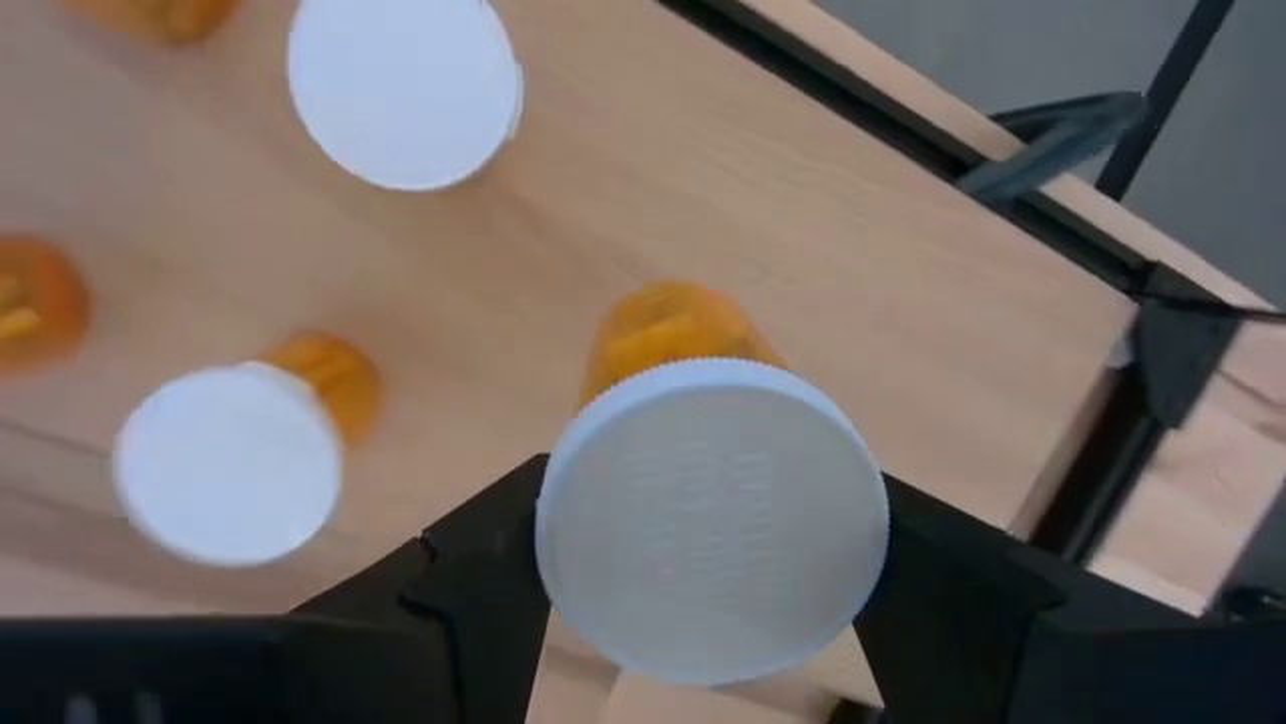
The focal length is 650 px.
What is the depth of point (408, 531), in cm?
22.6
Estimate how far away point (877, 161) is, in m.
0.23
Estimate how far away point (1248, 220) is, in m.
1.32
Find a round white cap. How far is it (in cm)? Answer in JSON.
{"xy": [404, 73], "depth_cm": 13.6}
